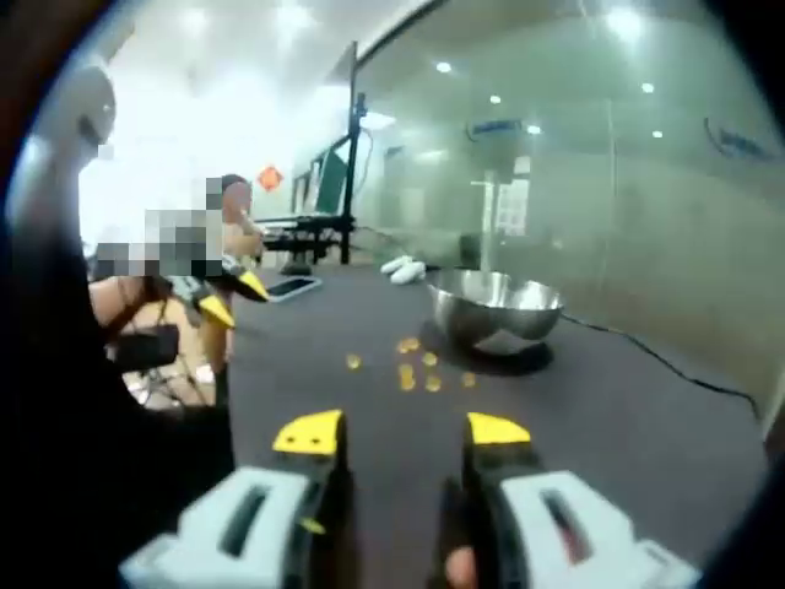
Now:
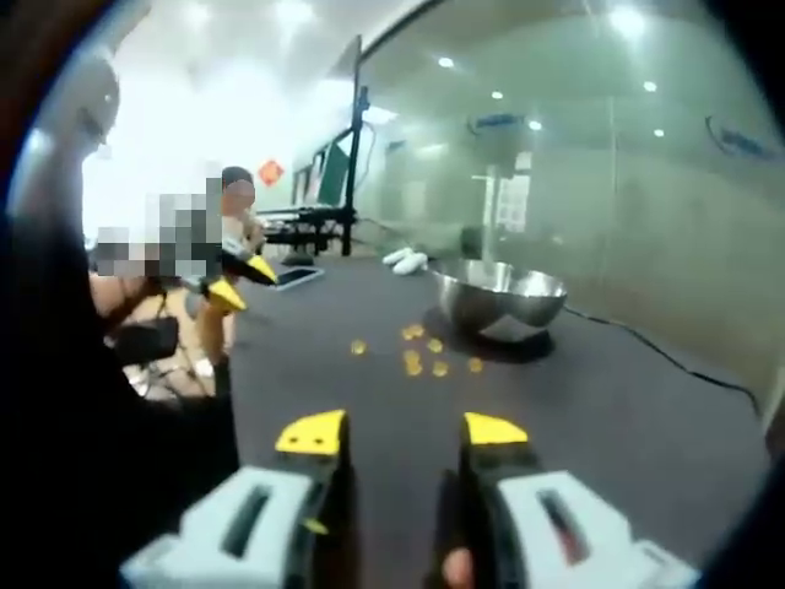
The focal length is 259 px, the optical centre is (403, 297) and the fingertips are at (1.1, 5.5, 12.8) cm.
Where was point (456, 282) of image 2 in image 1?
[451, 297]
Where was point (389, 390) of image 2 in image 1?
[385, 402]
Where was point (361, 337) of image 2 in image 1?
[356, 351]
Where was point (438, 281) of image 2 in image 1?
[433, 295]
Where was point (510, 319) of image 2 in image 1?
[505, 333]
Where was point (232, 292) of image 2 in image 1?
[222, 310]
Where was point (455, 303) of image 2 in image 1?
[450, 317]
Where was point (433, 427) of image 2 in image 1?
[431, 438]
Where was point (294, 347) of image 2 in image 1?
[290, 360]
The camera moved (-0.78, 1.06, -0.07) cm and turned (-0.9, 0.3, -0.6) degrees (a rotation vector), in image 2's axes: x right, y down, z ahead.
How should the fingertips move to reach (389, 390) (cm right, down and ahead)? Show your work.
Same point in image 1: (385, 402)
Lens distortion: too large to triangulate
Depth ≈ 22.4 cm
Right of the camera ≈ -1.3 cm
Down from the camera ≈ 8.4 cm
Offset = (right, down, depth) - fingertips = (-1.3, 8.4, 22.4) - (1.1, 5.5, 12.8) = (-2.4, 2.9, 9.6) cm
Between the fingers? no
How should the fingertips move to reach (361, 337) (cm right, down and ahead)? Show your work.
Same point in image 1: (356, 351)
Lens distortion: small
Without the rotation = (356, 351) rotated by (0.9, -0.3, 0.6) degrees = (354, 346)
Disparity in y = 346 - 337 = 9 px, too small to triangulate
Depth ≈ 31.8 cm
Right of the camera = (x - centre x) × depth / focal length = (361 - 403) × 31.8 / 259 = -5.2 cm
Down from the camera = (y - centre y) × depth / focal length = (337 - 297) × 31.8 / 259 = 4.9 cm
Offset = (right, down, depth) - fingertips = (-5.2, 4.9, 31.8) - (1.1, 5.5, 12.8) = (-6.3, -0.6, 19.0) cm
Between the fingers? no
